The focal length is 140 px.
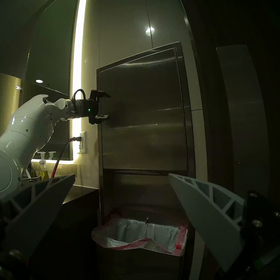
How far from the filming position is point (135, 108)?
0.60 meters

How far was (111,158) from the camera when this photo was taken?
0.64 metres

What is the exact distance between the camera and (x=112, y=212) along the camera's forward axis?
69.2 centimetres

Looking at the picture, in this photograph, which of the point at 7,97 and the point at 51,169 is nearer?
the point at 51,169

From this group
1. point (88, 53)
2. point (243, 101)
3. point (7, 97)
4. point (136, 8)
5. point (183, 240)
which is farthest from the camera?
point (7, 97)

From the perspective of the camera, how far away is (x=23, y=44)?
3.260 ft

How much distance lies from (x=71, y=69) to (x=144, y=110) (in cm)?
48.5

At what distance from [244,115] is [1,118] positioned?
1.52 m

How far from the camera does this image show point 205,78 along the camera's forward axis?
0.28m

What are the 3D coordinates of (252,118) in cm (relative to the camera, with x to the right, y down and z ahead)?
(21.6, -4.1, 24.7)

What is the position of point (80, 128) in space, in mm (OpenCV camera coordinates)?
(-325, -67, 718)

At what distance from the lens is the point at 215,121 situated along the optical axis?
27.2 cm

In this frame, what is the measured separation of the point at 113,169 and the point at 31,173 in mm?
527

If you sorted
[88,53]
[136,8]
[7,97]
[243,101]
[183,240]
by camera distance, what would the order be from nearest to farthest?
1. [243,101]
2. [183,240]
3. [136,8]
4. [88,53]
5. [7,97]

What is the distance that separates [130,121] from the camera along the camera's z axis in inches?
23.85

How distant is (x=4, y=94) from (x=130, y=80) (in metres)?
1.16

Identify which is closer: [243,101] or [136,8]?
[243,101]

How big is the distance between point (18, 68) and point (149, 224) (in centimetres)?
162.2

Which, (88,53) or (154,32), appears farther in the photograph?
(88,53)

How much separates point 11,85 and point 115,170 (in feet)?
4.07

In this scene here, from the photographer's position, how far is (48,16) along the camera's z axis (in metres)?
0.87

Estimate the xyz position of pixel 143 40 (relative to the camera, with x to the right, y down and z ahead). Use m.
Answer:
(0.023, -0.461, 0.597)

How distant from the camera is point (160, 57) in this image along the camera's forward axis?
0.56m
